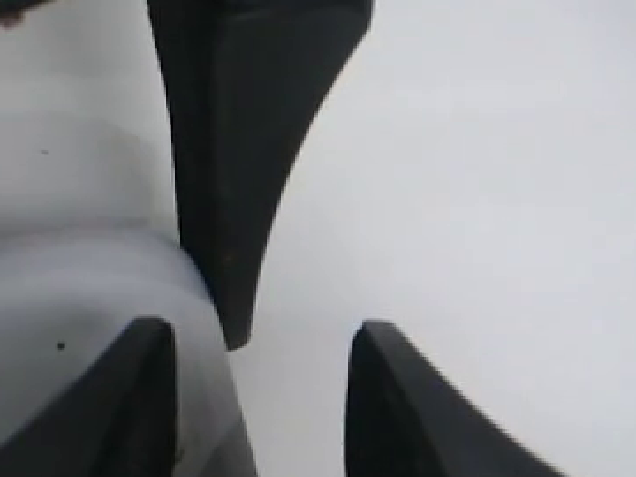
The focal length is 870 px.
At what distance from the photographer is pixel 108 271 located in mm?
135

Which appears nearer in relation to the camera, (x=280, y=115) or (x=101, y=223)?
(x=280, y=115)

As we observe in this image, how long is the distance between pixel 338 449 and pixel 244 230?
0.05m

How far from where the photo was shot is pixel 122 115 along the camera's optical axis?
181 millimetres

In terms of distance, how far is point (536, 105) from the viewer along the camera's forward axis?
0.695ft

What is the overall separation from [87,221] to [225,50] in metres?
0.07

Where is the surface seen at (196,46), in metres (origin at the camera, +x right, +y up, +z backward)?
(-0.016, 0.025, -0.113)

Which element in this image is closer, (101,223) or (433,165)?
(101,223)

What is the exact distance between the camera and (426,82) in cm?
20.6

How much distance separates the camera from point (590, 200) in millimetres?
204

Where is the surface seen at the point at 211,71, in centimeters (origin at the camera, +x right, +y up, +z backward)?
(-1.4, 2.2, -11.2)

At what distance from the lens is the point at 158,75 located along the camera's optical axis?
0.19m

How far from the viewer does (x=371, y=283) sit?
0.590 ft

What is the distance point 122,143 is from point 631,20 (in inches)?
5.46

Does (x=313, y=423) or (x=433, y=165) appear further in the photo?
(x=433, y=165)

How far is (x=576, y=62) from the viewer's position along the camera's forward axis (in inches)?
8.70

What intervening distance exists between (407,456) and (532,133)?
0.14m

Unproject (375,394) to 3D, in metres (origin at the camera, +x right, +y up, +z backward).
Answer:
(0.006, -0.018, -0.100)

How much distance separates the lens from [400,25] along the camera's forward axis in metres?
0.21

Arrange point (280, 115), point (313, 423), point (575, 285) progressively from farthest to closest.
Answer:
point (575, 285), point (313, 423), point (280, 115)

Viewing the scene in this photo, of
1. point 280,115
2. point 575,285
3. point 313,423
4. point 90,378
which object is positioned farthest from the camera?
point 575,285

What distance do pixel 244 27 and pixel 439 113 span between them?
0.10m

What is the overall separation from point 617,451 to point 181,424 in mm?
95
